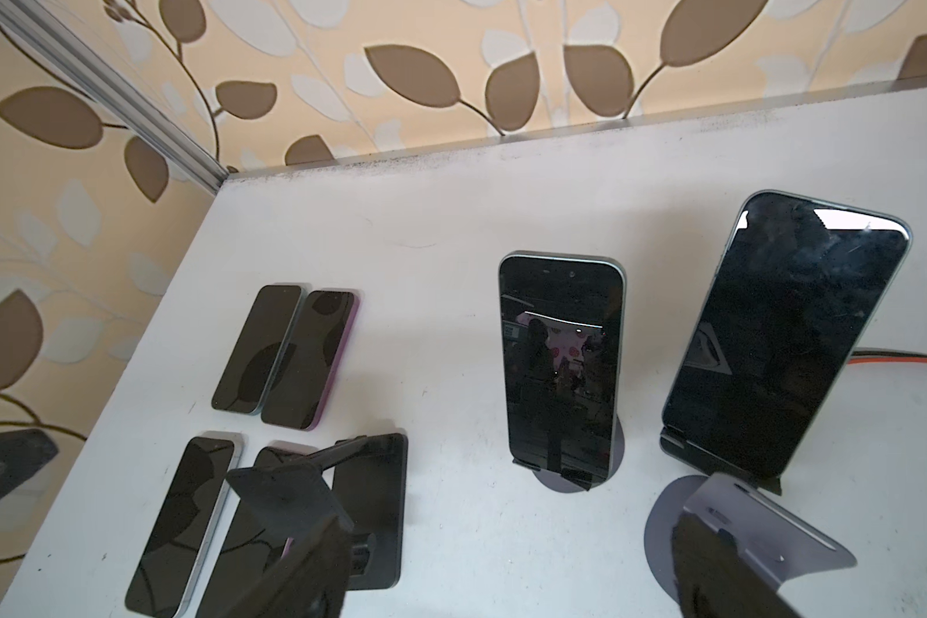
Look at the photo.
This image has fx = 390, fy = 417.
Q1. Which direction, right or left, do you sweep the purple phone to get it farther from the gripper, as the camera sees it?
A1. left

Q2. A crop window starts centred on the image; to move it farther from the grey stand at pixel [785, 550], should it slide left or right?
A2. left

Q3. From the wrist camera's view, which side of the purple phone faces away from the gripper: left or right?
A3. left

